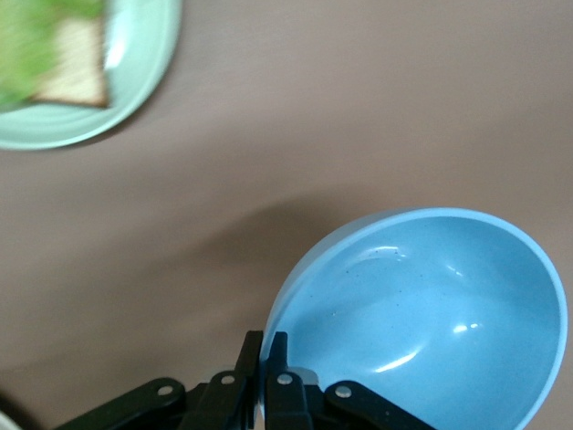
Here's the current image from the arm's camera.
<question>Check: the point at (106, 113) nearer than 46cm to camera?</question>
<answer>yes</answer>
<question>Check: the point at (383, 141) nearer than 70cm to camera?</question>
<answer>yes</answer>
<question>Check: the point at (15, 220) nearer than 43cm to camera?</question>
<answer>yes</answer>
